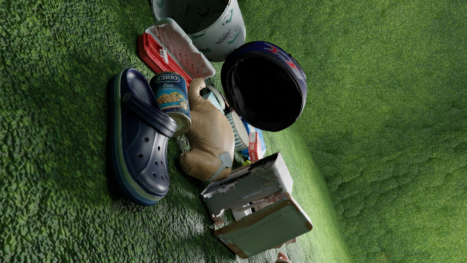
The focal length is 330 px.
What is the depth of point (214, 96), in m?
0.947
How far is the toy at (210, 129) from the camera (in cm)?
72.1
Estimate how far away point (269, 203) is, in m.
0.966
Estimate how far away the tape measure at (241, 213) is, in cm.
83.0
